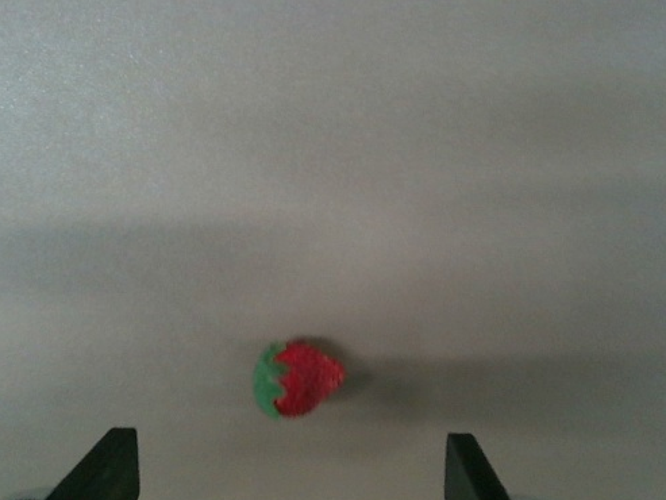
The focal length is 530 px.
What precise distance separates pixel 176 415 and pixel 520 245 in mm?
164

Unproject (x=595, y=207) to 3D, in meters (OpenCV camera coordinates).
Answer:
(0.103, -0.017, 0.207)

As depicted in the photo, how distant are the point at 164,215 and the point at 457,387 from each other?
142 mm

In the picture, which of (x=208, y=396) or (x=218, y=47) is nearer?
(x=218, y=47)

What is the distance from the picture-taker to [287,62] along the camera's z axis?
7.91 inches

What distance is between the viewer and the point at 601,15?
0.638 ft

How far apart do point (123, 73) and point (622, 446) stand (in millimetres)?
258

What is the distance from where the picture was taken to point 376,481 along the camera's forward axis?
230mm

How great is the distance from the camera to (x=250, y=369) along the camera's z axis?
22.4 cm

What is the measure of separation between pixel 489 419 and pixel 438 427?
0.87 inches

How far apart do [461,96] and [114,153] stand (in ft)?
0.454

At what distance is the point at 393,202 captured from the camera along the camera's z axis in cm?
20.9

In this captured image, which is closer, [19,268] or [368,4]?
[368,4]

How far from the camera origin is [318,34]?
19.9 centimetres

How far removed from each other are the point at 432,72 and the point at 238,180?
0.086 meters

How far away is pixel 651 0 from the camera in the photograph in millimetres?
193

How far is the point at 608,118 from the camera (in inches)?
7.91

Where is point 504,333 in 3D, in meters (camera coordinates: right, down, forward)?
(0.071, 0.035, 0.217)

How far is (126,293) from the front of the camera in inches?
8.66

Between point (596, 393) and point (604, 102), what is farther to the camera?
point (596, 393)

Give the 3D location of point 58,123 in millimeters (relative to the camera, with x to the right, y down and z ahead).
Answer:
(-110, -51, 208)
